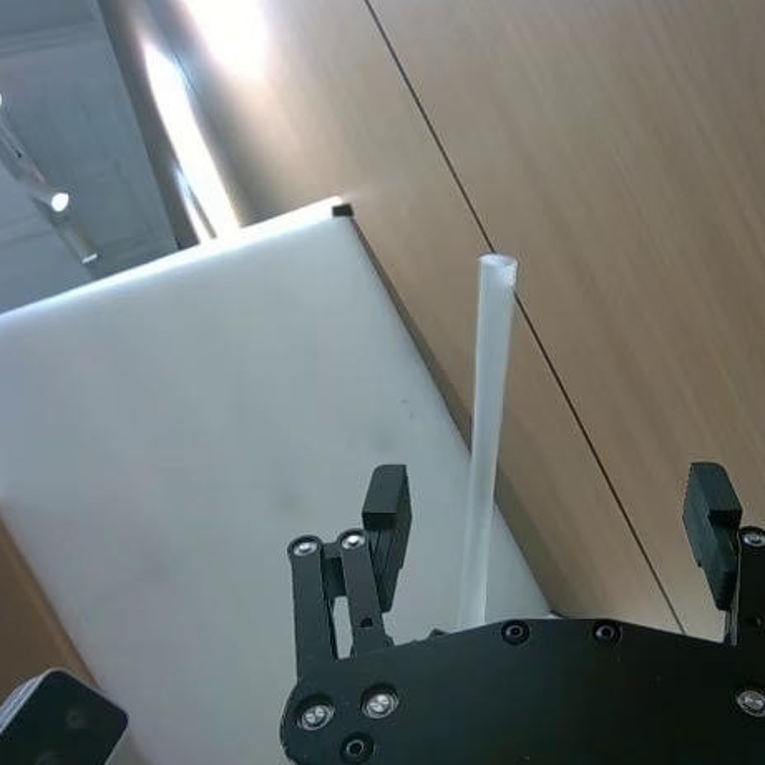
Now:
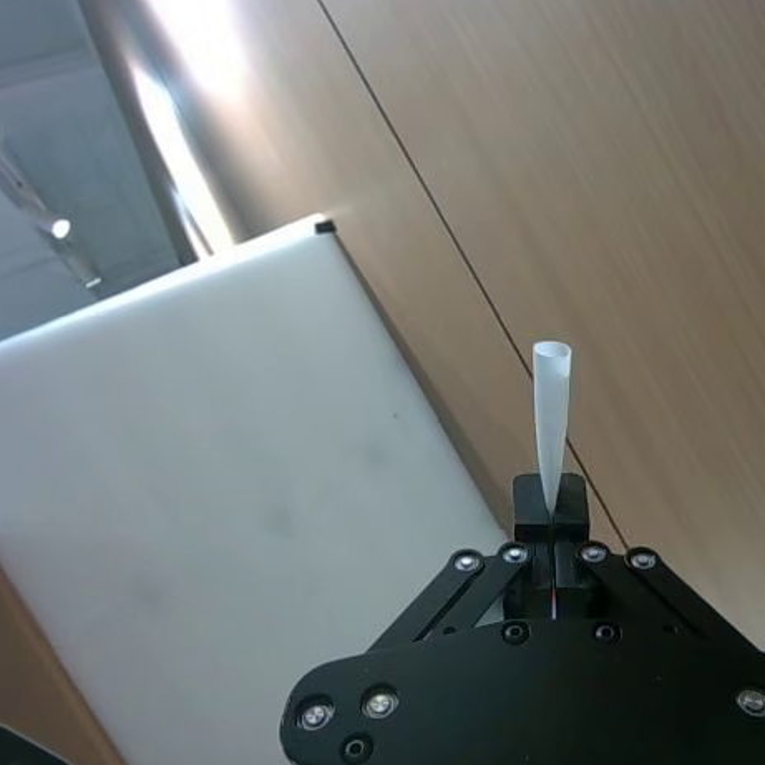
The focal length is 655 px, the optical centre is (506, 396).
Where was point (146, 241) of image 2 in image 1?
[144, 220]
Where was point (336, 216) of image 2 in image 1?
[354, 200]
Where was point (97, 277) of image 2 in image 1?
[93, 253]
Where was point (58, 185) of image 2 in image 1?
[58, 158]
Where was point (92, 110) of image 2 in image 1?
[96, 84]
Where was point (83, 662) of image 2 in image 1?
[84, 633]
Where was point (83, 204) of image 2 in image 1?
[82, 180]
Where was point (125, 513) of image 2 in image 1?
[131, 486]
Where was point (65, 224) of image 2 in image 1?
[64, 198]
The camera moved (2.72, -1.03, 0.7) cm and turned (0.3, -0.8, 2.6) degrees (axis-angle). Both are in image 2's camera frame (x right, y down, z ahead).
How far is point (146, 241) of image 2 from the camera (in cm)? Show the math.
Match in image 1: (144, 220)
Lens distortion: small
With the camera's turn undone = (144, 220) rotated by (-0.3, 0.8, -2.6) degrees = (149, 241)
Disparity in x = 149 - 146 = 3 px, too small to triangulate
Depth by eye ~ 459.8 cm
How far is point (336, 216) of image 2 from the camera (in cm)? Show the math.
Match in image 1: (354, 200)
Lens distortion: small
With the camera's turn undone = (354, 200) rotated by (-0.3, 0.8, -2.6) degrees = (355, 211)
Disparity in x = 355 - 336 = 19 px
Pixels from centre = 355 - 506 = -151 px
Depth = (focal length * move right - pixels from centre * move ahead) / disparity = (655 * 2.72 - (-151) * 0.7) / 19 = (1781.6 - (-105.7)) / 19 = 1887.3 / 19 = 99.3 cm
